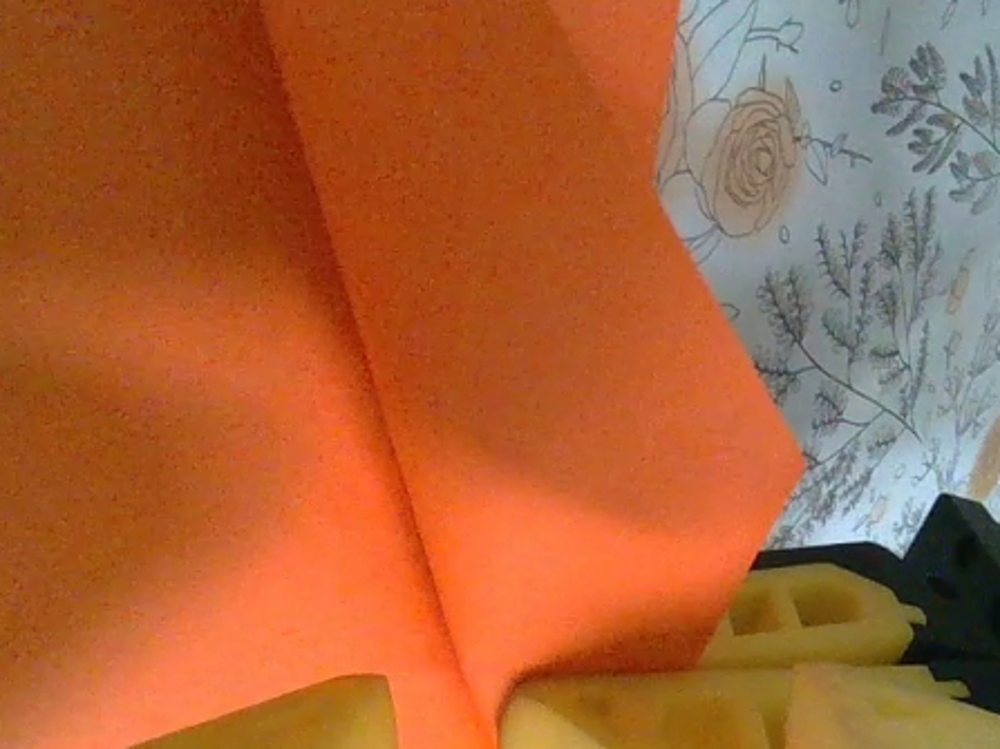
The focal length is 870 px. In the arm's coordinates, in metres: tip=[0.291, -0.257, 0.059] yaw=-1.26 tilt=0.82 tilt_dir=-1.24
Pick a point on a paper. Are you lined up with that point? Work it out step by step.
Paper: at (278, 408)
Going straight down, the gripper lands at: (379, 565)
Gap right in the image: about -0.009 m
Gap up in the image: about 0.026 m
Image right, in the arm's axes = (cos(yaw), sin(yaw)) = (cos(-1.26), sin(-1.26)) = (0.306, -0.952)
Image up, in the arm's axes = (-sin(yaw), cos(yaw)) = (0.952, 0.306)
Move = gap right * image right + gap up * image up = -0.009 * (0.306, -0.952) + 0.026 * (0.952, 0.306) = (0.022, 0.017) m
New position = tip + move = (0.291, -0.257) + (0.022, 0.017) = (0.313, -0.240) m
Length of the move = sqrt(0.022^2 + 0.017^2) = 0.028 m
Lined up (within 0.02 m)? 0.028 >= 0.02, so no
